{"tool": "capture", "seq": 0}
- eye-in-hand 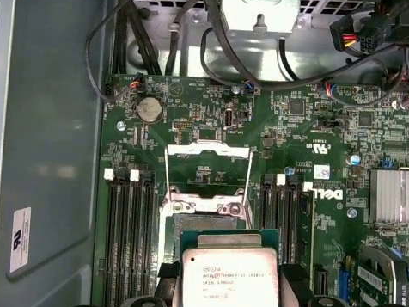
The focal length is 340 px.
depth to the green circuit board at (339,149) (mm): 282
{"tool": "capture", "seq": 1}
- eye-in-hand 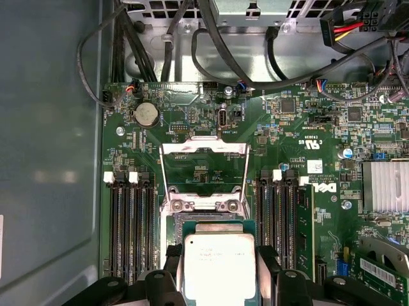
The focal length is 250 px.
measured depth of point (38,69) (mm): 139
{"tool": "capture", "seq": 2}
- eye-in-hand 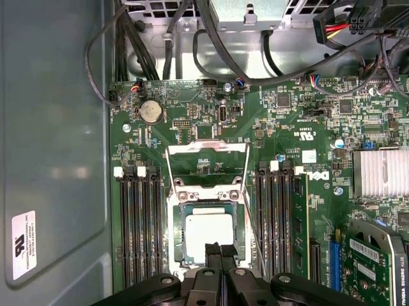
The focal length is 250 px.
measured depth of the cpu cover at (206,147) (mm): 233
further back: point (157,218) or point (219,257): point (157,218)
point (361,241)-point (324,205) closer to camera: point (361,241)
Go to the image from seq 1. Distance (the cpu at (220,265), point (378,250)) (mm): 112
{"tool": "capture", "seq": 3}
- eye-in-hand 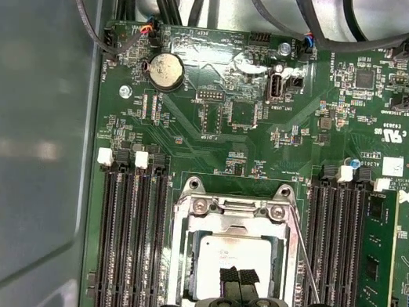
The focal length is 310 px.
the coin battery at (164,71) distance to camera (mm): 185
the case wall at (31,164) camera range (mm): 133
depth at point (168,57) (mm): 186
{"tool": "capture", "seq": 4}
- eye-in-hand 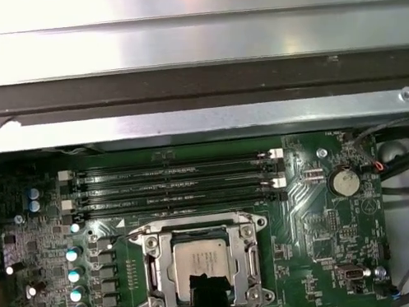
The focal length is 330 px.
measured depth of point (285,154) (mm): 248
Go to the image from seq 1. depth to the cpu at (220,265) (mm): 146
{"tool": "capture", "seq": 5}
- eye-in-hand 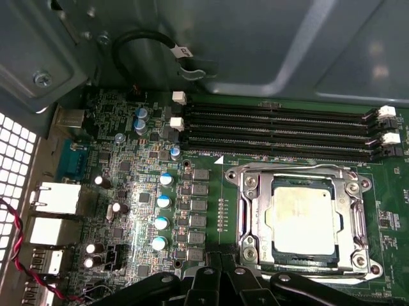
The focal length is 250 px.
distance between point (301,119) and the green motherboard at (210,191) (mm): 87
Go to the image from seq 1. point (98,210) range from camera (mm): 215
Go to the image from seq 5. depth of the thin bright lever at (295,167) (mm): 177
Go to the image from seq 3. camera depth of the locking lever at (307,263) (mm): 183
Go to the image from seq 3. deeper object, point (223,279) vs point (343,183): point (343,183)
